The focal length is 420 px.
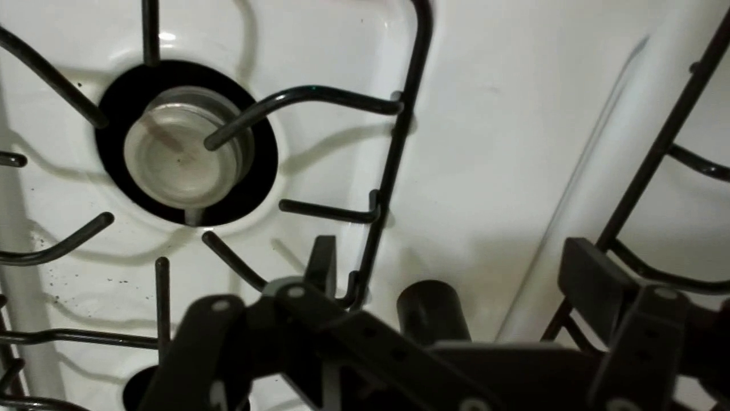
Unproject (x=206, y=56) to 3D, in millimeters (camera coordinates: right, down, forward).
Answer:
(-86, -80, 222)

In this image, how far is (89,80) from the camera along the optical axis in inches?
8.88

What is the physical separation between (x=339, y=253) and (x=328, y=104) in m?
0.10

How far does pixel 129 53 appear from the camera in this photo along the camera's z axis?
220 mm

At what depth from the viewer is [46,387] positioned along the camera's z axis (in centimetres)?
32.9

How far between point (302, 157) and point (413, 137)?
67 millimetres

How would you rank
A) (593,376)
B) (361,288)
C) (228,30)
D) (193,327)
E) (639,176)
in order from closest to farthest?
(593,376) < (193,327) < (228,30) < (639,176) < (361,288)

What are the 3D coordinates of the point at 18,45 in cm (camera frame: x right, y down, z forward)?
(-13.9, -6.4, 16.7)

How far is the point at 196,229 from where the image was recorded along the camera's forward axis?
0.888ft

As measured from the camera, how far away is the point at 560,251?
0.28 metres

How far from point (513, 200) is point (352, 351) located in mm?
205

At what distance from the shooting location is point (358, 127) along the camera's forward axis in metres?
0.24

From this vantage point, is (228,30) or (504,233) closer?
(228,30)

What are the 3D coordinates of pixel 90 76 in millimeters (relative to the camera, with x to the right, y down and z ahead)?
(-149, -70, 225)

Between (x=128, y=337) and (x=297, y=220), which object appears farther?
(x=128, y=337)

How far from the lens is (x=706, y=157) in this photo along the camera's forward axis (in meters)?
0.25

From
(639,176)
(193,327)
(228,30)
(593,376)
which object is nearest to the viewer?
(593,376)

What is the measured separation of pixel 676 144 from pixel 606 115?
0.05 m

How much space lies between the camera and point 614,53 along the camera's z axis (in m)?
0.22

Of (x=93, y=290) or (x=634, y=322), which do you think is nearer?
(x=634, y=322)

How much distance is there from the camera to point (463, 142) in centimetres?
24.6

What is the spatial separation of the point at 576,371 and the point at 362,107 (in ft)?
0.57

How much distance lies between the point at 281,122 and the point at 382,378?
0.616ft
